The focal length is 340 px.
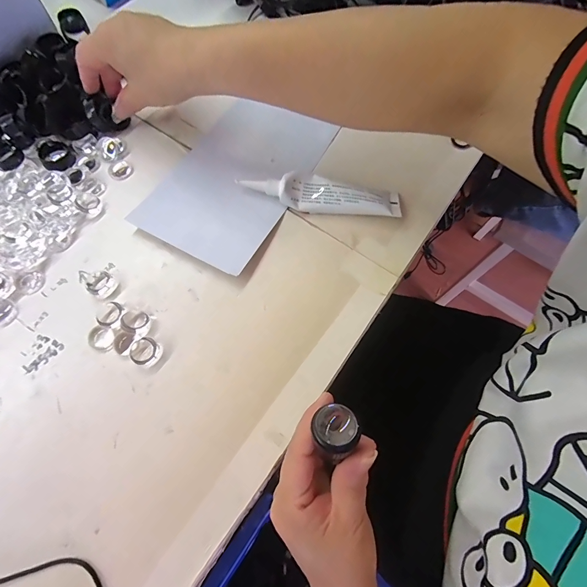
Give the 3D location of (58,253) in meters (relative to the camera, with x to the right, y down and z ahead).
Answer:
(-0.208, -0.036, 0.296)

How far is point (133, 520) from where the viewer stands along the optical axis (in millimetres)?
223

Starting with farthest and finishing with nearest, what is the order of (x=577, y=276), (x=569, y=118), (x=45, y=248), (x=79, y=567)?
1. (x=45, y=248)
2. (x=577, y=276)
3. (x=79, y=567)
4. (x=569, y=118)

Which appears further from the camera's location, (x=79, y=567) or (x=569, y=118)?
(x=79, y=567)

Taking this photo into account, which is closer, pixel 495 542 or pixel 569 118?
pixel 569 118

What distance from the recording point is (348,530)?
19.9 centimetres

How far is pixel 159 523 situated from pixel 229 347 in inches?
4.87

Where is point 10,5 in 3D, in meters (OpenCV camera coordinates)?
(-0.300, -0.305, 0.355)

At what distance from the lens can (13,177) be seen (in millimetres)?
305

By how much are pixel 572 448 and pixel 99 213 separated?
40.6cm

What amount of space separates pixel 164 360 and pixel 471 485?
0.859 ft

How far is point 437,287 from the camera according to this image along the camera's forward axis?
1.103 metres

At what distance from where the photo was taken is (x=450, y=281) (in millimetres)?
1101

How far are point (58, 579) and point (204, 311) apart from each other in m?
0.191

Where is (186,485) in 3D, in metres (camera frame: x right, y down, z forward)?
(-0.074, 0.132, 0.231)

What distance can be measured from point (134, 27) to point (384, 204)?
250 mm

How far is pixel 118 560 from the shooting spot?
0.214m

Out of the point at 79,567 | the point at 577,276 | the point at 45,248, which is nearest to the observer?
the point at 79,567

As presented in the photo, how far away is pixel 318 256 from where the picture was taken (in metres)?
0.298

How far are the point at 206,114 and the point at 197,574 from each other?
1.291 feet

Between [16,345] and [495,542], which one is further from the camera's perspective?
[16,345]

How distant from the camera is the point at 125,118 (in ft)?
1.097

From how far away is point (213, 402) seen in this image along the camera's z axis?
252 millimetres
